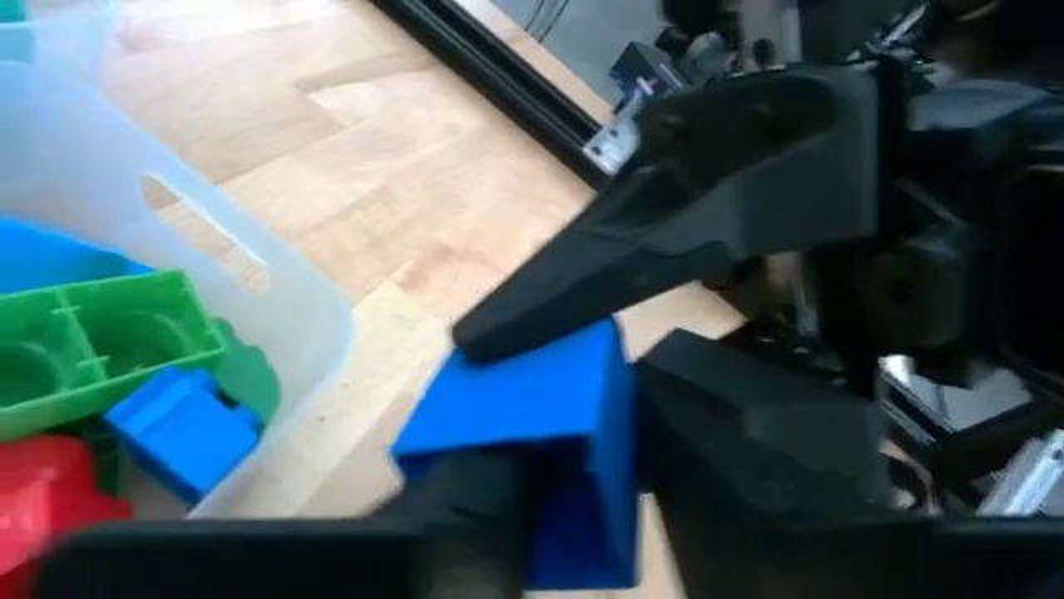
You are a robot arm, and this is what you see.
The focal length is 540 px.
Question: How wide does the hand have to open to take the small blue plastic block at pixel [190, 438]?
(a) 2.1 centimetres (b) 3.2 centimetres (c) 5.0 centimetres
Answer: (b)

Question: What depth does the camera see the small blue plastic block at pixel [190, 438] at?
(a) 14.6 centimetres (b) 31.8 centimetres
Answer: (a)

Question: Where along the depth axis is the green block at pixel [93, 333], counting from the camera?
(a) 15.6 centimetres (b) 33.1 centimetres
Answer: (a)

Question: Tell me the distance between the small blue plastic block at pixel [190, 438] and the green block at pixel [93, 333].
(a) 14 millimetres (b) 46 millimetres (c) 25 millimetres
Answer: (b)

